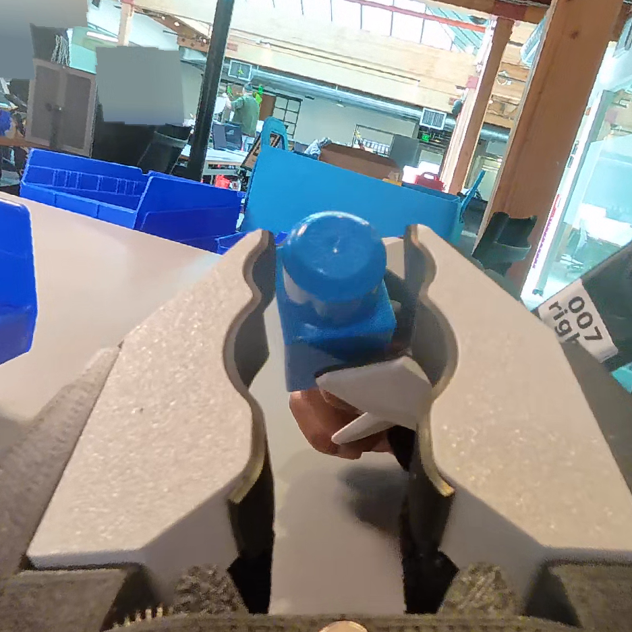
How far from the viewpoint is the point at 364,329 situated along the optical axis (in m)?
0.143

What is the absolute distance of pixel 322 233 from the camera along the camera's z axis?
0.127m

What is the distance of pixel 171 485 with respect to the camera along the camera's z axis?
73mm

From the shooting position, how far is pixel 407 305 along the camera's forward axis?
0.192 metres

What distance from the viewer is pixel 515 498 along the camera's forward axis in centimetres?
6.9

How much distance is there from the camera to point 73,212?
78.3 cm

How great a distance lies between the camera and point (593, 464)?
0.237 ft
